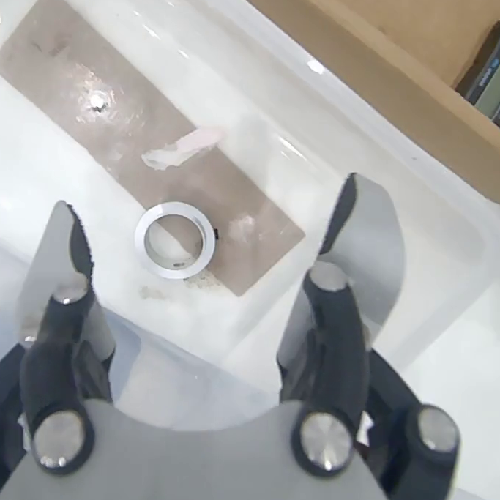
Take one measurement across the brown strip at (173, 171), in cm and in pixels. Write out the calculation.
True size ≈ 21.4 cm
Edge pixels: (18, 25), (272, 265)
Size in pixels = √((272 − 18)² + (265 − 25)²) = 349 px
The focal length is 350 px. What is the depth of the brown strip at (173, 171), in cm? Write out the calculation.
Depth = focal length × true size / size in pixels = 350 × 21.4 / 349 = 21.5 cm
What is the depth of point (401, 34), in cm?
19.8
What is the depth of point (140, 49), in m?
0.20
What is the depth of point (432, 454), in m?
0.07
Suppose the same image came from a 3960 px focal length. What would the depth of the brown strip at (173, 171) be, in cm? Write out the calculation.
Depth = focal length × true size / size in pixels = 3960 × 21.4 / 349 = 242.8 cm
